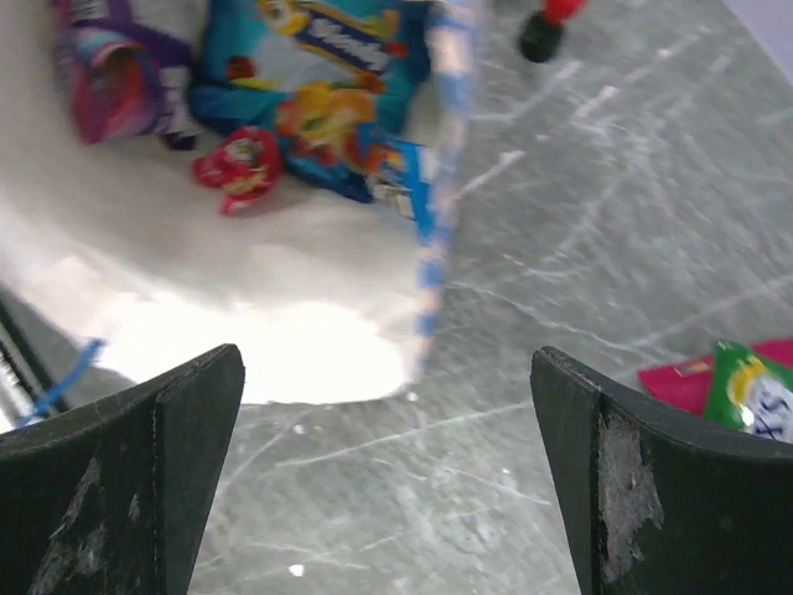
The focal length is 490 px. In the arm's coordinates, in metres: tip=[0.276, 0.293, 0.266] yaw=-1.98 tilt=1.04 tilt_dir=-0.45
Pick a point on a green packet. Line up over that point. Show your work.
Green packet: pixel (750, 391)
Where the gripper would land: (385, 357)
Error right in the image ~ 0.283 m
Error up in the image ~ -0.022 m
Image right, in the arm's axes = (cos(yaw), sin(yaw)) = (cos(-1.98), sin(-1.98)) = (-0.398, -0.917)
Image up, in the arm's axes = (-sin(yaw), cos(yaw)) = (0.917, -0.398)
Move = error right * image right + error up * image up = 0.283 * (-0.398, -0.917) + (-0.022) * (0.917, -0.398) = (-0.133, -0.251) m
New position = tip + move = (0.276, 0.293) + (-0.133, -0.251) = (0.143, 0.042) m
Length of the move = sqrt((-0.133)**2 + (-0.251)**2) = 0.284 m
Lined up before moving (within 0.02 m)? 0.284 >= 0.02, so no
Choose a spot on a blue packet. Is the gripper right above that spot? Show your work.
Blue packet: pixel (335, 88)
Where the gripper would land: (385, 357)
Error right in the image ~ -0.037 m
Error up in the image ~ 0.206 m
Image right, in the arm's axes = (cos(yaw), sin(yaw)) = (cos(-1.98), sin(-1.98)) = (-0.398, -0.917)
Image up, in the arm's axes = (-sin(yaw), cos(yaw)) = (0.917, -0.398)
Move = error right * image right + error up * image up = -0.037 * (-0.398, -0.917) + 0.206 * (0.917, -0.398) = (0.204, -0.048) m
New position = tip + move = (0.276, 0.293) + (0.204, -0.048) = (0.480, 0.245) m
Length of the move = sqrt(0.204**2 + (-0.048)**2) = 0.210 m
Lined up (within 0.02 m)? 0.210 >= 0.02, so no
